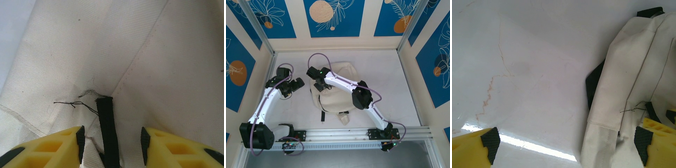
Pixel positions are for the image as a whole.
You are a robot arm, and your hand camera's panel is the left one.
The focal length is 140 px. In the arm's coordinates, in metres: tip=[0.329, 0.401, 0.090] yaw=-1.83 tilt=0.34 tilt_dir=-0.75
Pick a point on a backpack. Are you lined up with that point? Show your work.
Backpack: at (168, 63)
Spot straight below the gripper: (111, 129)
Gap right in the picture ≈ 0.037 m
Gap up in the picture ≈ 0.047 m
Picture right, in the arm's axes = (cos(yaw), sin(yaw)) = (cos(-1.83), sin(-1.83)) = (-0.256, -0.967)
Picture up, in the arm's axes = (-sin(yaw), cos(yaw)) = (0.967, -0.256)
Move = gap right × picture right + gap up × picture up = 0.037 × (-0.256, -0.967) + 0.047 × (0.967, -0.256) = (0.036, -0.048) m
Goal = tip + move = (0.329, 0.401) + (0.036, -0.048) = (0.365, 0.353) m
Distance to move = √(0.036² + (-0.048)²) = 0.060 m
Lined up (within 0.02 m)? 0.060 ≥ 0.02, so no
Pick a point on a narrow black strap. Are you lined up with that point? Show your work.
Narrow black strap: at (106, 122)
Spot straight below the gripper: (111, 129)
Gap right in the picture ≈ -0.004 m
Gap up in the picture ≈ 0.004 m
Picture right, in the arm's axes = (cos(yaw), sin(yaw)) = (cos(-1.83), sin(-1.83)) = (-0.256, -0.967)
Picture up, in the arm's axes = (-sin(yaw), cos(yaw)) = (0.967, -0.256)
Move = gap right × picture right + gap up × picture up = -0.004 × (-0.256, -0.967) + 0.004 × (0.967, -0.256) = (0.005, 0.003) m
Goal = tip + move = (0.329, 0.401) + (0.005, 0.003) = (0.334, 0.404) m
Distance to move = √(0.005² + 0.003²) = 0.006 m
Lined up (within 0.02 m)? 0.006 < 0.02, so yes
